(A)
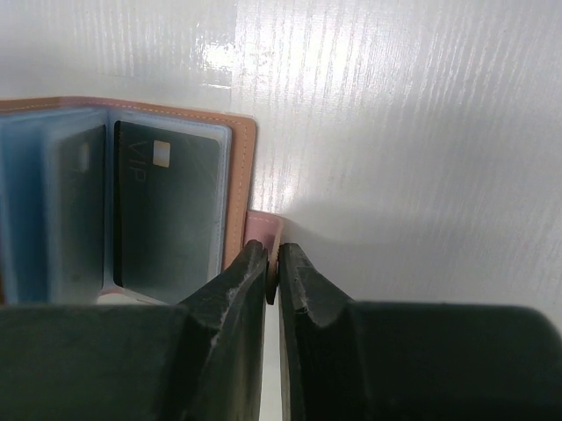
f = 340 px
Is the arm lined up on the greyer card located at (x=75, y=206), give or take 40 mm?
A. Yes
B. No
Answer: B
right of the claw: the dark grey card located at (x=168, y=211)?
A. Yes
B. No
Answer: B
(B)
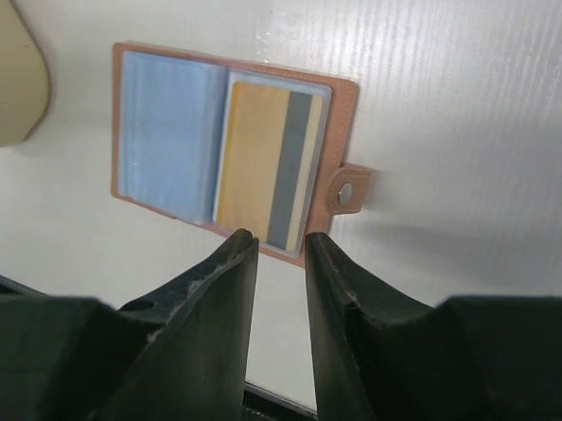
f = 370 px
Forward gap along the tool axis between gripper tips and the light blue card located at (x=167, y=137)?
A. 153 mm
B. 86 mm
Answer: B
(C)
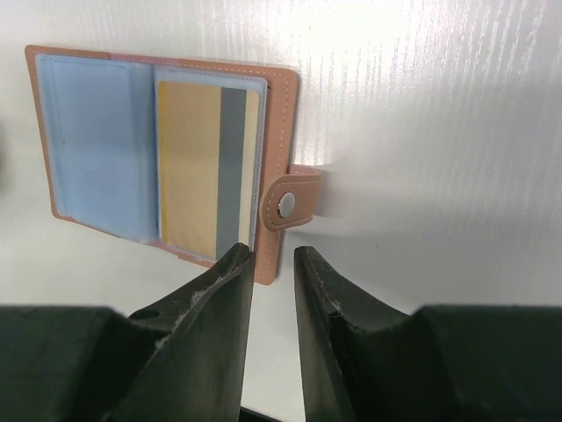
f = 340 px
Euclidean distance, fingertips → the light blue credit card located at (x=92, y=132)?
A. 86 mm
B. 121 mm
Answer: B
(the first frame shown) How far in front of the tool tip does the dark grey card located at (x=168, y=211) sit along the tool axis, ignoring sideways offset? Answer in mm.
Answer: 9 mm
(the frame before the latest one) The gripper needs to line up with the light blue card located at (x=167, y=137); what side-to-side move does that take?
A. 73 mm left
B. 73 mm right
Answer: A
